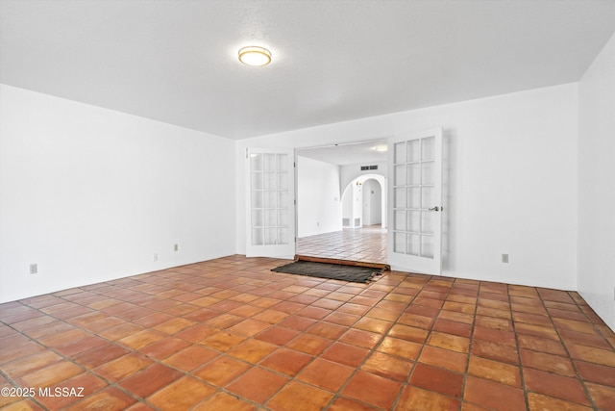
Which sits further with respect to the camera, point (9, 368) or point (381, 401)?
point (9, 368)

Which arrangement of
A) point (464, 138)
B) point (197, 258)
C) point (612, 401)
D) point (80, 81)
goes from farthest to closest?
point (197, 258), point (464, 138), point (80, 81), point (612, 401)

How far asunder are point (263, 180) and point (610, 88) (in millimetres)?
4865

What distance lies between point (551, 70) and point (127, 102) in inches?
202

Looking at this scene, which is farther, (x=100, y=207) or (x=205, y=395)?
(x=100, y=207)

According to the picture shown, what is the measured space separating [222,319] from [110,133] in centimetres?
334

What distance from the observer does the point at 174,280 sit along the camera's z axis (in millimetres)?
4234

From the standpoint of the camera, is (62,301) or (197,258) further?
(197,258)

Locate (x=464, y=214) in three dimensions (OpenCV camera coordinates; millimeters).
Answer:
(2214, 122, 4125)

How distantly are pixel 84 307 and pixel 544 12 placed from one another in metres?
4.95

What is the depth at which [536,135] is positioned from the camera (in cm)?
369

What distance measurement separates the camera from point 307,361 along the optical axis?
204 cm

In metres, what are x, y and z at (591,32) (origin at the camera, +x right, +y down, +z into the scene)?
(2.33, -1.42, 2.40)

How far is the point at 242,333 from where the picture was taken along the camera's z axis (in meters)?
2.48

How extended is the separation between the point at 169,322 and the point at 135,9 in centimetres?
256

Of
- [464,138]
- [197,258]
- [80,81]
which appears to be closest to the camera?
[80,81]

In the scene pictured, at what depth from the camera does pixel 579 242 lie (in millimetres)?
3395

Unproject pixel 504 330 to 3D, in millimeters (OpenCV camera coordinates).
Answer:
(1671, 1062, 2488)

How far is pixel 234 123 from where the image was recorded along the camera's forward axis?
16.7 feet

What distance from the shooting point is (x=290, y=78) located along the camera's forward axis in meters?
3.27

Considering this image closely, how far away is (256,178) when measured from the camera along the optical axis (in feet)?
19.3

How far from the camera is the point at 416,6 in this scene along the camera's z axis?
2061mm

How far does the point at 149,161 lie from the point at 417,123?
4294 mm
